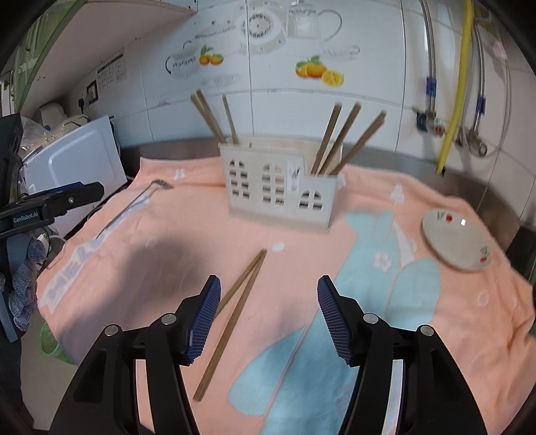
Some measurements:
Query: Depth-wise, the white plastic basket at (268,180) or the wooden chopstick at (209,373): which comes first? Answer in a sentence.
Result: Of the white plastic basket at (268,180) and the wooden chopstick at (209,373), the one in front from the camera's view is the wooden chopstick.
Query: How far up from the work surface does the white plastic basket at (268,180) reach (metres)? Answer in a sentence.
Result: As it sits, the white plastic basket at (268,180) is 0.139 m tall.
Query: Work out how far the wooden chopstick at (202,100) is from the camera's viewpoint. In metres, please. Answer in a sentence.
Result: From the viewpoint of this photo, the wooden chopstick at (202,100) is 0.251 m away.
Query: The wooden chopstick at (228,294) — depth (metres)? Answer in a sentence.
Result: The wooden chopstick at (228,294) lies at roughly 0.258 m from the camera.
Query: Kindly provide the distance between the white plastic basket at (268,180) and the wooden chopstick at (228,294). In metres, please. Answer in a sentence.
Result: Taking depth into account, the white plastic basket at (268,180) and the wooden chopstick at (228,294) are 0.178 m apart.
